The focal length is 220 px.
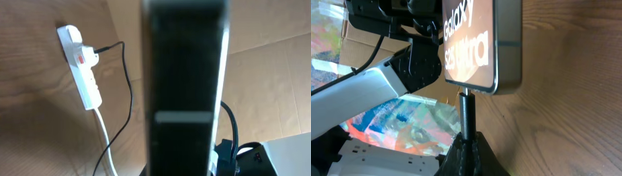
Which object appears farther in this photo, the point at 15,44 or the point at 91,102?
the point at 91,102

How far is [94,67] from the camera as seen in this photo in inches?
26.56

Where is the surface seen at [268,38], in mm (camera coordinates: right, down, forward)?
(462, -202, 848)

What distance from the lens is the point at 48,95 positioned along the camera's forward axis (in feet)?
1.465

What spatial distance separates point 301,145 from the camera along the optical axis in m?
3.295

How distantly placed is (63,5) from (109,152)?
16.36 inches

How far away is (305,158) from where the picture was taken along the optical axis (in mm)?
3316

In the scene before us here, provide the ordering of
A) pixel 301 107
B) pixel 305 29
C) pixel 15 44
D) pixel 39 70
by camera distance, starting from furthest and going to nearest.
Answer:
pixel 301 107, pixel 305 29, pixel 39 70, pixel 15 44

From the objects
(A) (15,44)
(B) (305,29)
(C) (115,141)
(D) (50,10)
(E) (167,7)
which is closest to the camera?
(E) (167,7)

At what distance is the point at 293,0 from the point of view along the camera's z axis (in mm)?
806

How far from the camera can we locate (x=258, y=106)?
901 mm

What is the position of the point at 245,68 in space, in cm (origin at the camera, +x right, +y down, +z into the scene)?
(37.8, -8.2, 88.6)

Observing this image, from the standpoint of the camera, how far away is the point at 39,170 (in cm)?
37.6

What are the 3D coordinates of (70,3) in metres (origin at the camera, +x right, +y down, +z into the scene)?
(-0.238, -0.238, 0.640)

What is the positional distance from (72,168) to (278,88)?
820 millimetres

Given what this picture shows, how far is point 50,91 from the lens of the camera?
45.7 cm

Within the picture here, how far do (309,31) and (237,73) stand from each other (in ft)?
1.060

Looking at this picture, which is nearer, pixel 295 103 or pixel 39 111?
pixel 39 111

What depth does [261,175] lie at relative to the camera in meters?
0.245

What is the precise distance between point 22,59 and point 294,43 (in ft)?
2.998

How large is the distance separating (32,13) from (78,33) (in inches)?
4.53
